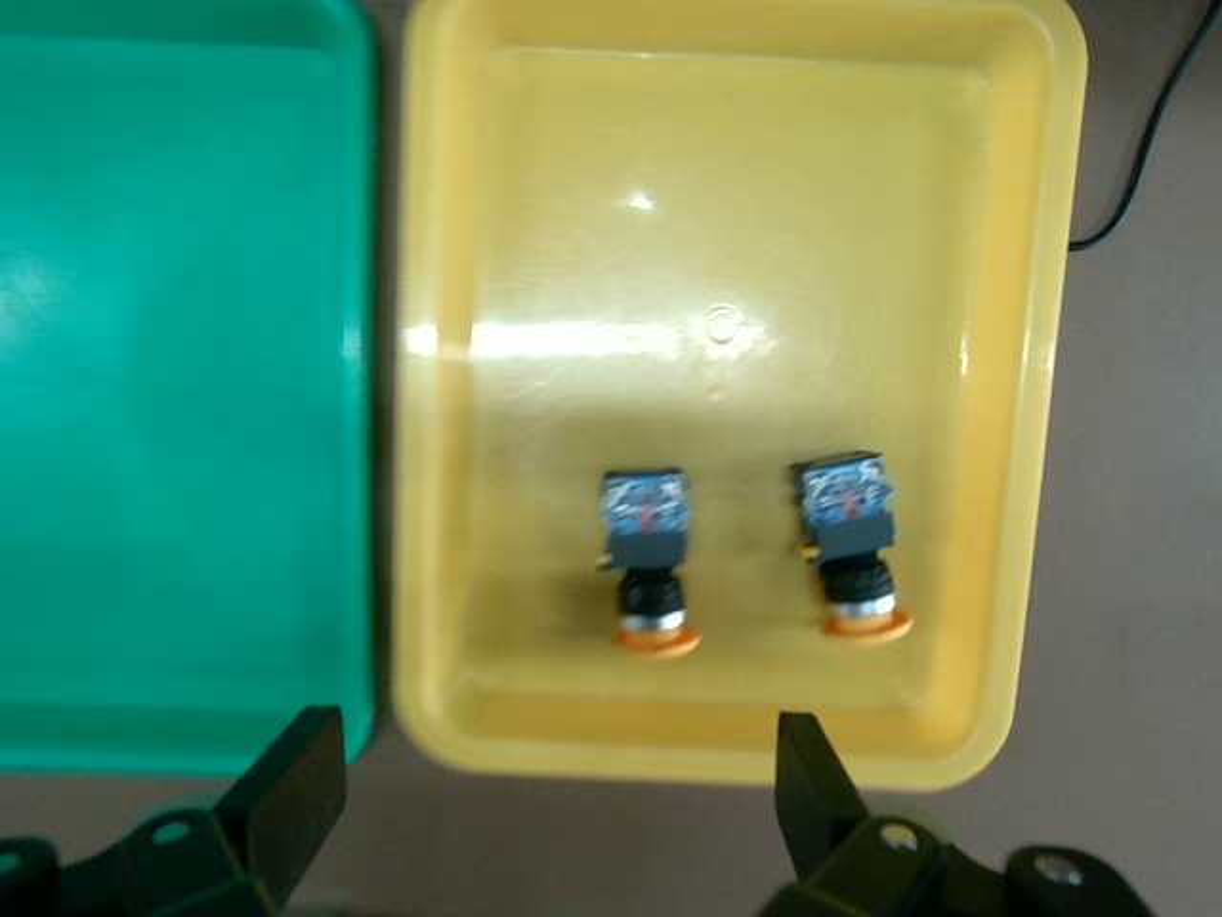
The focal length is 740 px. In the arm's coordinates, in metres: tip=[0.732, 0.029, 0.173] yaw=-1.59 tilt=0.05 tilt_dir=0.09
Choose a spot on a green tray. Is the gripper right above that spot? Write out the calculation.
Green tray: pixel (188, 142)
Going straight down, the gripper lands at: (590, 568)
Gap right in the picture: about -0.171 m
Gap up in the picture: about 0.190 m
Picture right, in the arm's axes = (cos(yaw), sin(yaw)) = (cos(-1.59), sin(-1.59)) = (-0.019, -1.000)
Picture up, in the arm's axes = (-sin(yaw), cos(yaw)) = (1.000, -0.019)
Move = gap right * picture right + gap up * picture up = -0.171 * (-0.019, -1.000) + 0.190 * (1.000, -0.019) = (0.193, 0.167) m
Target = tip + move = (0.732, 0.029) + (0.193, 0.167) = (0.925, 0.196) m
Length of the move = sqrt(0.193^2 + 0.167^2) = 0.255 m
Lined up (within 0.02 m)? 0.255 >= 0.02, so no
